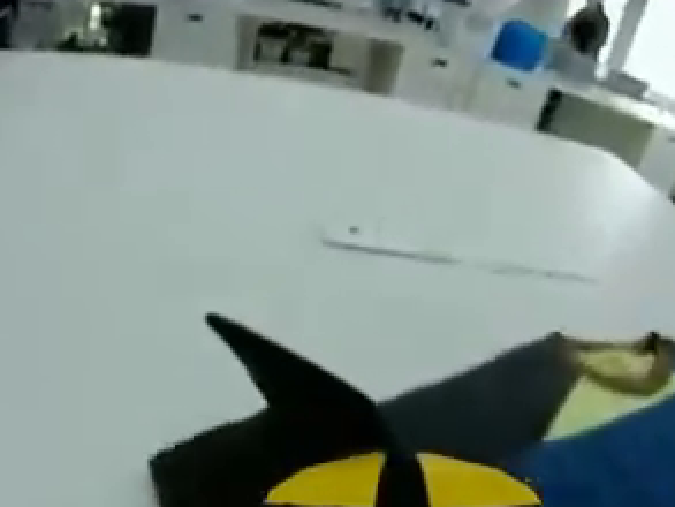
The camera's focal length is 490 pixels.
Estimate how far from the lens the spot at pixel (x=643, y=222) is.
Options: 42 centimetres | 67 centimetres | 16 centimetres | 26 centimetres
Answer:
67 centimetres
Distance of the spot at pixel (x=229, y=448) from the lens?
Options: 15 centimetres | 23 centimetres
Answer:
23 centimetres
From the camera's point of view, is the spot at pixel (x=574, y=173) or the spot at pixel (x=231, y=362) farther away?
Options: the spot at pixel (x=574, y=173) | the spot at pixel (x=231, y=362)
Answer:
the spot at pixel (x=574, y=173)
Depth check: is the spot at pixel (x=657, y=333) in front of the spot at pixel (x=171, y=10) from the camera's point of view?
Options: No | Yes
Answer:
Yes
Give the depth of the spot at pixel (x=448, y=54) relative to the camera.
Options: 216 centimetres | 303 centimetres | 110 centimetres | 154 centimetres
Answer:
216 centimetres
